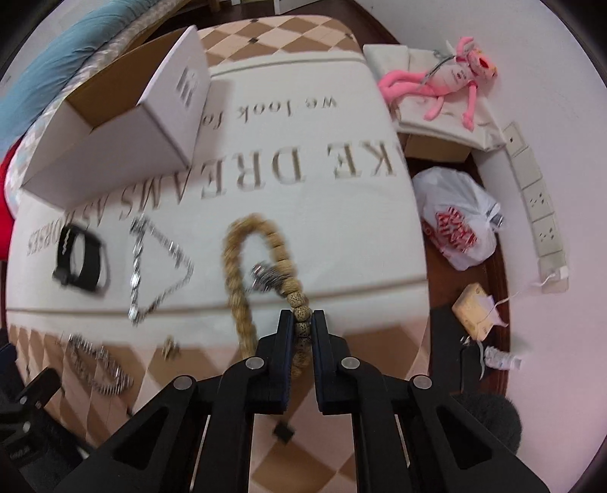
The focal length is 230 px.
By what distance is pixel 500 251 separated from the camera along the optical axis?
506mm

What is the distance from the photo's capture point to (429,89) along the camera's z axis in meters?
0.46

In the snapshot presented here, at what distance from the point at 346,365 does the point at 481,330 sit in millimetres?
609

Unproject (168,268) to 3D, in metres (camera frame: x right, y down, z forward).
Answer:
(-0.088, 0.007, 0.136)

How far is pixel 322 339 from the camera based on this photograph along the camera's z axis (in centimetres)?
9.0

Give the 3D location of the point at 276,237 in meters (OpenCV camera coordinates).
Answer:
(-0.015, -0.012, 0.137)

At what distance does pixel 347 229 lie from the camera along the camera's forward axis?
0.457ft

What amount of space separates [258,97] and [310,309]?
17.5 centimetres

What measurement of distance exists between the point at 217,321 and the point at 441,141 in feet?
2.11

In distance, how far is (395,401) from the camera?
2.37 inches

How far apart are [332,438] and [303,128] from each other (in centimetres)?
21.4

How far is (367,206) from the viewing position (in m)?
0.14

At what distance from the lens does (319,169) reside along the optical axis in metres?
0.15

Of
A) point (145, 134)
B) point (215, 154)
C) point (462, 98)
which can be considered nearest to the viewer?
point (145, 134)

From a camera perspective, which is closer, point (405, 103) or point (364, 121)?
point (364, 121)

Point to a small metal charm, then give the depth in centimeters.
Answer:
[265, 278], 13.3 centimeters

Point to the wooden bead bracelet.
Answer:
(242,273)

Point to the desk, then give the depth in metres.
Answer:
(341, 235), 0.138 metres

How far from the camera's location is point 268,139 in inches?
6.04
